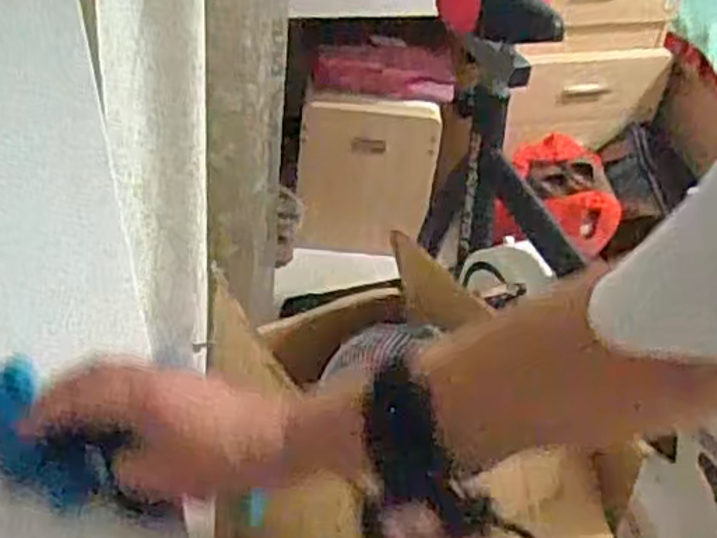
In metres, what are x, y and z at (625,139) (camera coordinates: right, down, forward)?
(0.669, -0.326, 2.273)

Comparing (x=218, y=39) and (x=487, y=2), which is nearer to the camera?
(x=218, y=39)

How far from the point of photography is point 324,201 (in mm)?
2049

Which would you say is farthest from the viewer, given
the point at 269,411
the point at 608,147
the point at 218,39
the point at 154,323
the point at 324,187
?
the point at 608,147

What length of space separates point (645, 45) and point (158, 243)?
1.403 meters

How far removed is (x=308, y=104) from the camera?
6.013 feet

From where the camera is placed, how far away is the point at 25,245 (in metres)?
1.324

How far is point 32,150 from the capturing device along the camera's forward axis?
121.4cm

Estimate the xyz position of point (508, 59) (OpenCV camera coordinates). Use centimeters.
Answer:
(23.7, -33.2, 143.5)

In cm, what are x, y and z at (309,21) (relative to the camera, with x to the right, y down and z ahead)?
(-9.5, -47.9, 175.5)

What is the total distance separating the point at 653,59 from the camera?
2223mm

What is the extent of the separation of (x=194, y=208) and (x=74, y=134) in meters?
0.227

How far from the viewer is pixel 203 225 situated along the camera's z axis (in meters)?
1.409

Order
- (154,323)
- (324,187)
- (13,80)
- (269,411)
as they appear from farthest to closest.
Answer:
(324,187)
(154,323)
(13,80)
(269,411)

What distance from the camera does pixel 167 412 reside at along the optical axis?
504 mm

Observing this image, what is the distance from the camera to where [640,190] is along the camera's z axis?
2.311 metres

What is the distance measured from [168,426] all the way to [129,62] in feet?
2.485

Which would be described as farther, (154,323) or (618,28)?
(618,28)

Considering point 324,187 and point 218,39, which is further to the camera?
point 324,187

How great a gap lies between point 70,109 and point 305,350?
0.438m

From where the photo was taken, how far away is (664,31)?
7.192ft

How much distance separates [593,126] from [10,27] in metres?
1.574

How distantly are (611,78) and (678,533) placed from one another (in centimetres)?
133.1
